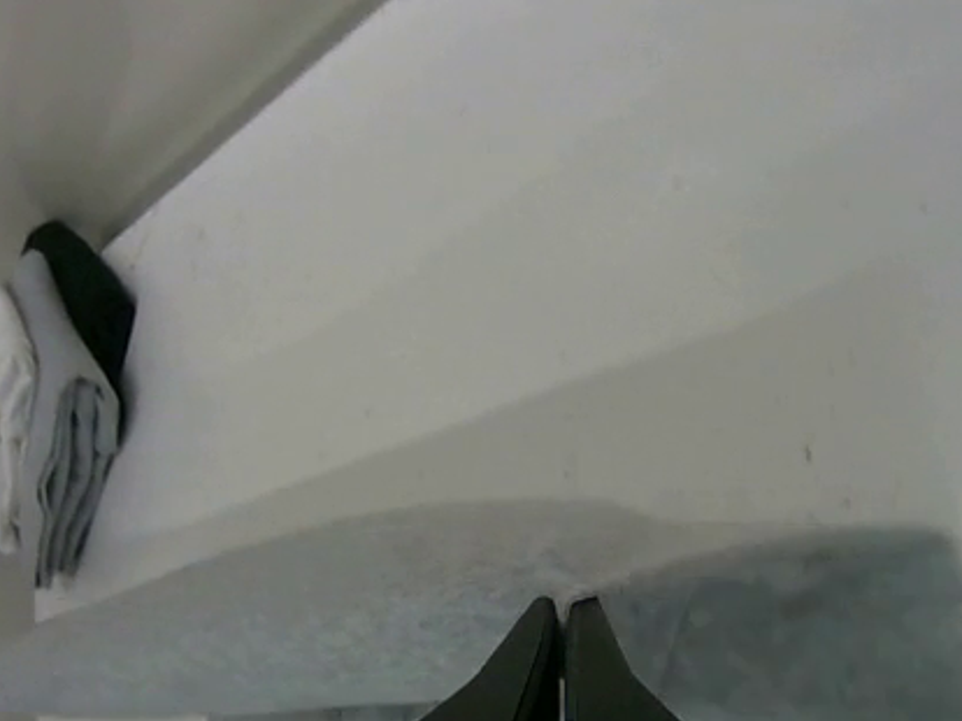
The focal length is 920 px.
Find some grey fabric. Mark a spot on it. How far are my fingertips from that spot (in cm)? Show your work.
Where the fingertips would meet: pixel (565, 615), depth ~ 14.9 cm
Grey fabric: pixel (73, 408), depth ~ 59.4 cm
Ahead = object depth - fingertip depth = 59.4 - 14.9 = 44.5 cm
Right of the fingertips ~ -33.8 cm
Down from the fingertips ~ -7.7 cm
Total distance = sqrt(ahead**2 + right**2 + down**2) = sqrt(44.5**2 + (-33.8)**2 + (-7.7)**2) = 56.4 cm
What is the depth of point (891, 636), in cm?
26.3
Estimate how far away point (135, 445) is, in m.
0.613
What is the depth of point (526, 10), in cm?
38.3
